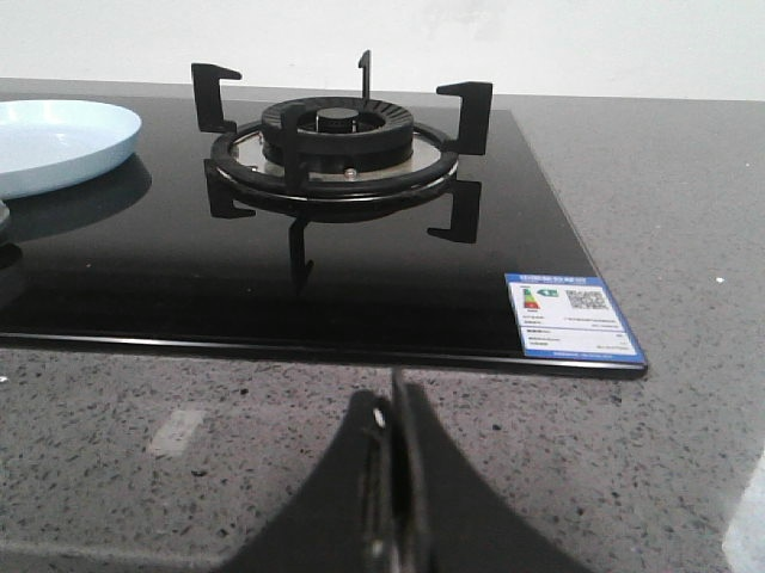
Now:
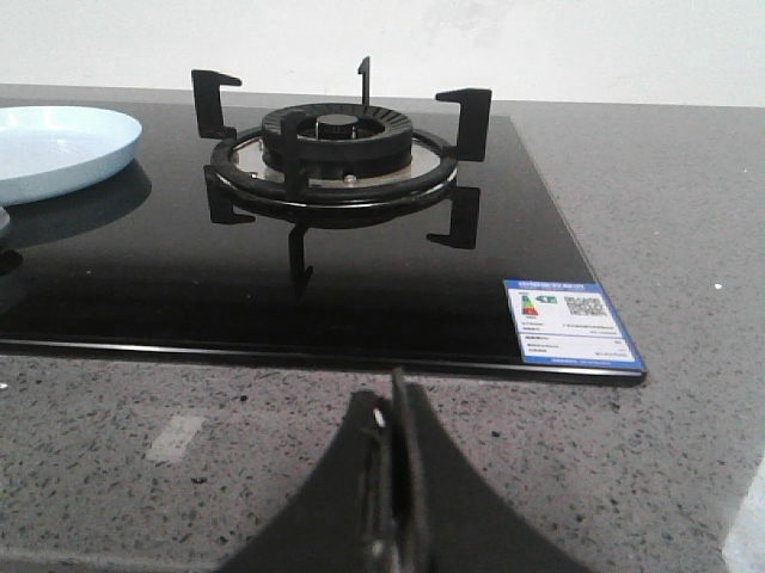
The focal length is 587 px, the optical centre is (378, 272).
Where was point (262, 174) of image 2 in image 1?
[262, 168]
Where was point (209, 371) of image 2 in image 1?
[210, 365]
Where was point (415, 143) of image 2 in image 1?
[416, 137]
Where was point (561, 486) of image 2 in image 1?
[562, 479]
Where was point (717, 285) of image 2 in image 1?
[719, 279]
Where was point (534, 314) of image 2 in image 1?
[536, 308]
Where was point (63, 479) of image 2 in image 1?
[64, 472]
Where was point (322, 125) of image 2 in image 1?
[322, 119]
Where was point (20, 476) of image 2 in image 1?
[21, 469]
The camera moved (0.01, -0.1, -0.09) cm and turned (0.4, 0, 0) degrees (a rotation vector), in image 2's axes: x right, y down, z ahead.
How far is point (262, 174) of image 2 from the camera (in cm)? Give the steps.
Match in image 1: (262, 168)
Lens distortion: small
Without the rotation = (262, 168) rotated by (-0.4, 0, 0) degrees = (262, 172)
Shift in y = 172 - 174 = -2 px, too small to triangulate
Depth by eye ≈ 39.9 cm
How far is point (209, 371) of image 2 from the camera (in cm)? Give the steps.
Match in image 1: (210, 365)
Lens distortion: small
Without the rotation = (210, 365) rotated by (-0.4, 0, 0) degrees = (210, 369)
Shift in y = 369 - 371 = -2 px, too small to triangulate
Depth by eye ≈ 23.4 cm
